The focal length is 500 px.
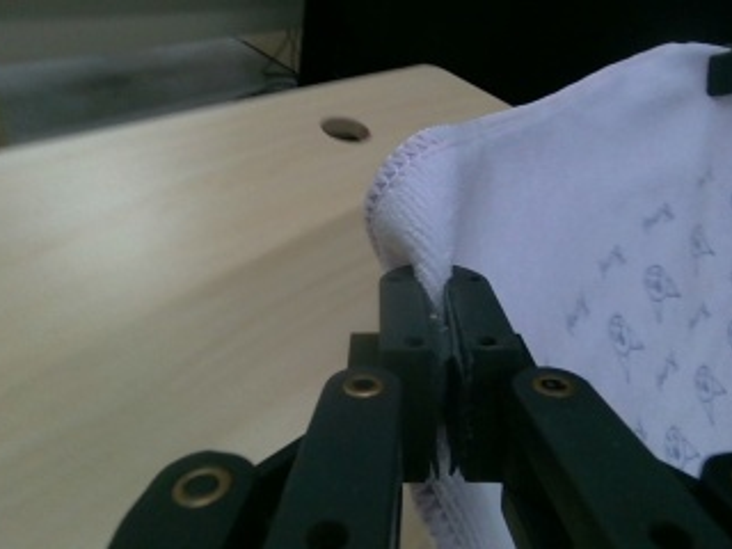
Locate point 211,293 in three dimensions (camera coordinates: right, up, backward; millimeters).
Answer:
(-94, -12, -307)

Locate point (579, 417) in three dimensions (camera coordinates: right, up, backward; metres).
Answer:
(0.028, -0.018, -0.063)

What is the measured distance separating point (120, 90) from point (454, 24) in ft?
4.037

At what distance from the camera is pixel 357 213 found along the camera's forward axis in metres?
0.397

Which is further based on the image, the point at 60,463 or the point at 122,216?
the point at 122,216

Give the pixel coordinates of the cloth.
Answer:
(630, 229)

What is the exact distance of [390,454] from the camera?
58 millimetres

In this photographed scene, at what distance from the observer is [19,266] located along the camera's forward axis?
11.46 inches

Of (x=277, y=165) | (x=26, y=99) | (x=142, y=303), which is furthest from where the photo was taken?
(x=26, y=99)

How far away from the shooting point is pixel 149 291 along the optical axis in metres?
0.298

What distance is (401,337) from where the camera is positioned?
0.082m

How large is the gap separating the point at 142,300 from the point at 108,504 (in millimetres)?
116

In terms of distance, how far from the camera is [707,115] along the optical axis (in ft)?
0.859

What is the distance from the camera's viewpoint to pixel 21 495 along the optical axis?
0.210 meters

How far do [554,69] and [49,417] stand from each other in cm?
103.4

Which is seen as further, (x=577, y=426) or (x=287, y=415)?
(x=287, y=415)

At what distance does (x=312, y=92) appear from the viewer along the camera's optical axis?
53.4cm

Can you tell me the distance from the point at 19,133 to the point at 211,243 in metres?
1.459
